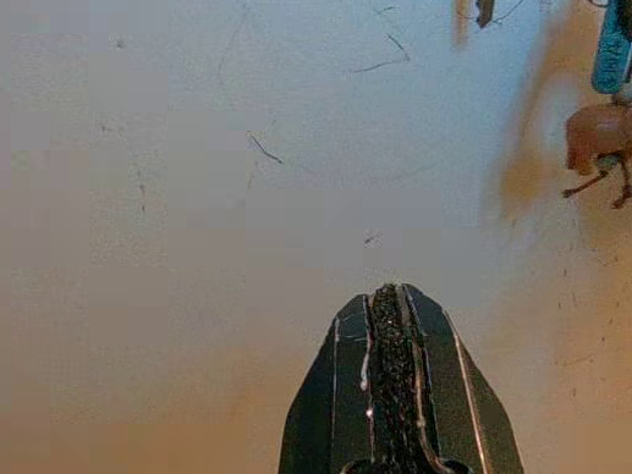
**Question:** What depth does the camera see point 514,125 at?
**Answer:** 17.6 centimeters

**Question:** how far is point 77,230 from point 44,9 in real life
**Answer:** 6.0 centimeters

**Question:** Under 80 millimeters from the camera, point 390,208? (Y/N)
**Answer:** N

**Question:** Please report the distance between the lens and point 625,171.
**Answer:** 19.4 centimeters

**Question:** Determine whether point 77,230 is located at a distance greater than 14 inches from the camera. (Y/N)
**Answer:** N

